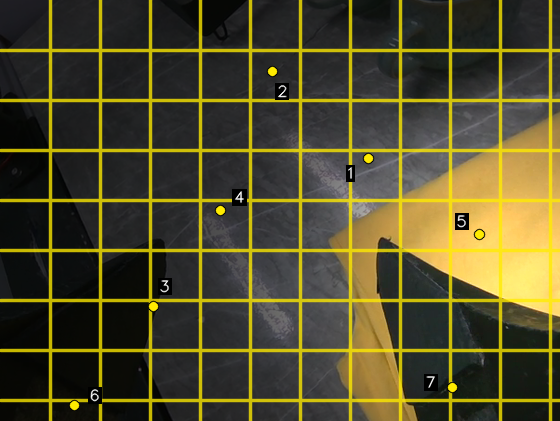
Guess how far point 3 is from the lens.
13.6 cm
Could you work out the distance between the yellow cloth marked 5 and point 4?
24.5 cm
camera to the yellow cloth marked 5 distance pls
27.0 cm
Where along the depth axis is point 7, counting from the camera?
8.1 cm
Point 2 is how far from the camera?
42.7 cm
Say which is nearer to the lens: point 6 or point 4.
point 6
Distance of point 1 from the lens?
34.9 cm
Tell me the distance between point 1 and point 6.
30.9 cm
